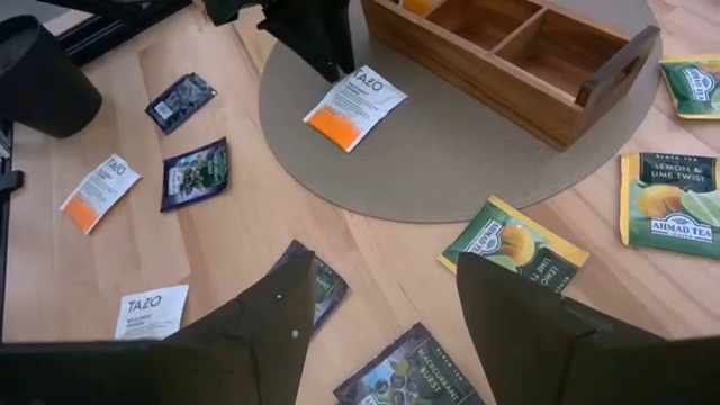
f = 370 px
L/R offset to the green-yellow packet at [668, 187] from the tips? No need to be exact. right by 0.20 m
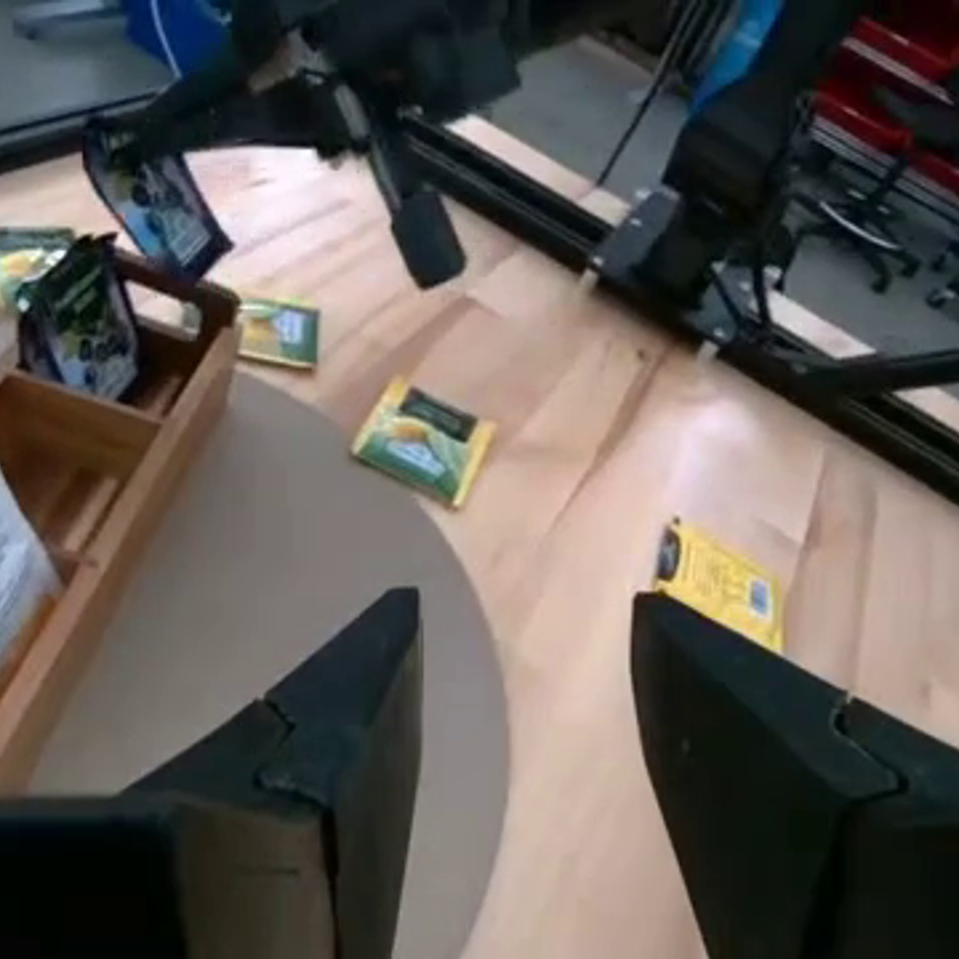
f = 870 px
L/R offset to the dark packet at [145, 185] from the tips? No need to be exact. left by 0.12 m
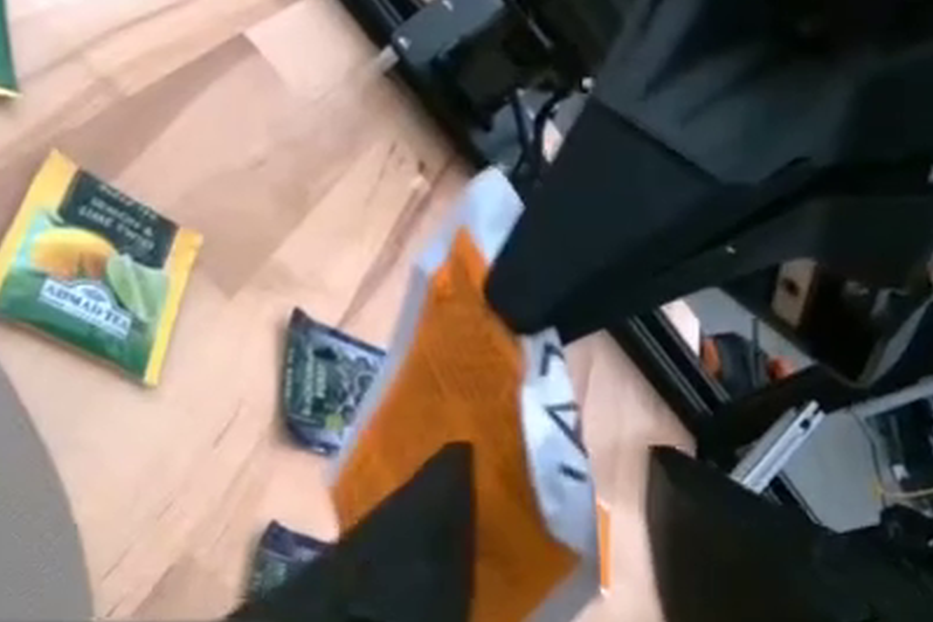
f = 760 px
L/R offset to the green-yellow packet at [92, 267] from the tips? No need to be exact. left by 0.16 m
